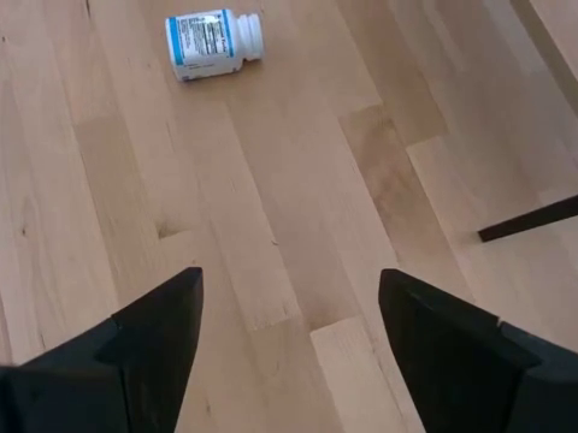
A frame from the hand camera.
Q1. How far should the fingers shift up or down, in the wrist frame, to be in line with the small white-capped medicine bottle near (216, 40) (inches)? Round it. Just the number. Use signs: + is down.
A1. -3

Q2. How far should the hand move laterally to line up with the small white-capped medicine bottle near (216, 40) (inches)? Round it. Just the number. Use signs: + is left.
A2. +2

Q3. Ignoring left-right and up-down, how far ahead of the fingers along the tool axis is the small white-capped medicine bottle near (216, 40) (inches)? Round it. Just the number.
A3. 11

